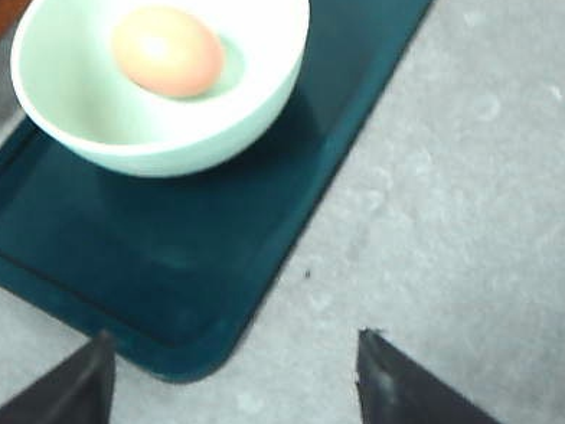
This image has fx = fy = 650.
Q1. Width of the tan egg located at [170, 51] greater than 2.6 cm?
[A] Yes
[B] No
A1. [A] Yes

Q2. how far away is the tan egg located at [170, 51] from the camera in this shot
[A] 58.3 cm
[B] 30.4 cm
A2. [B] 30.4 cm

